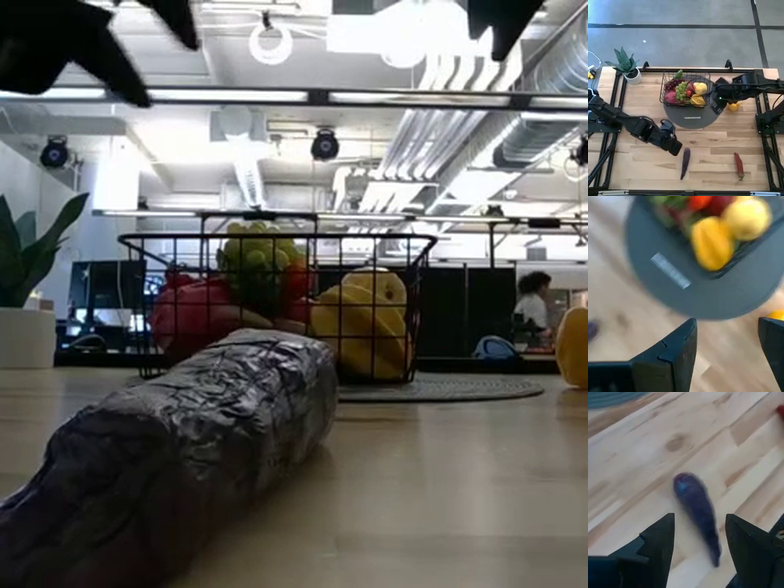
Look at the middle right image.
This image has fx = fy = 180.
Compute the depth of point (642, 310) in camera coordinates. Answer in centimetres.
Maybe 39.6 cm.
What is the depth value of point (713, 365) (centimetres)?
Estimated at 37.4 cm.
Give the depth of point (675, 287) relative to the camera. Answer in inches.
Estimated at 15.4 in.
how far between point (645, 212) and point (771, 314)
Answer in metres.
Just about 0.352 m.
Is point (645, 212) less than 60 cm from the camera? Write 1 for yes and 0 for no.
1
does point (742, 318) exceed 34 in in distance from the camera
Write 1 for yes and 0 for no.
0
